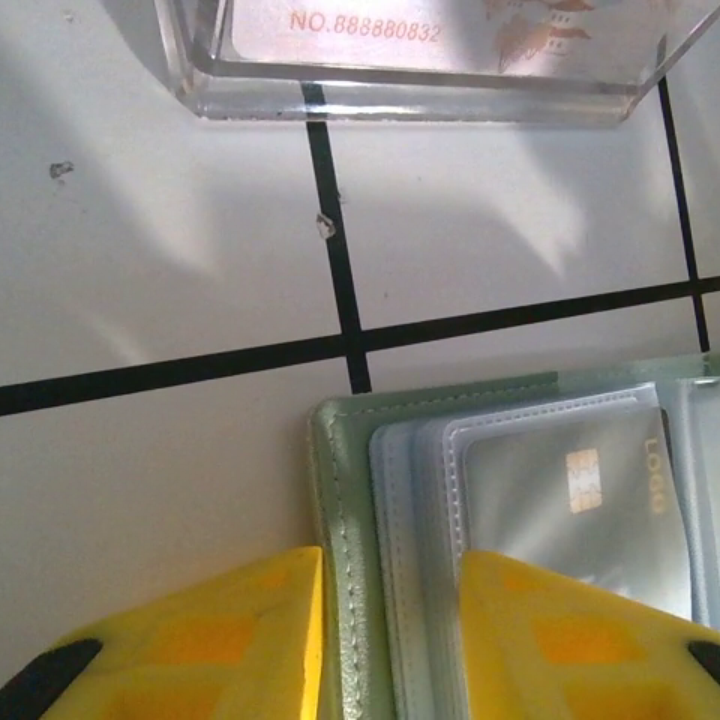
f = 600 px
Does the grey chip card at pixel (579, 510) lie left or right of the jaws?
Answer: right
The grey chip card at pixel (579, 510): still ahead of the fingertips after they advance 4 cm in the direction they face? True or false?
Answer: false
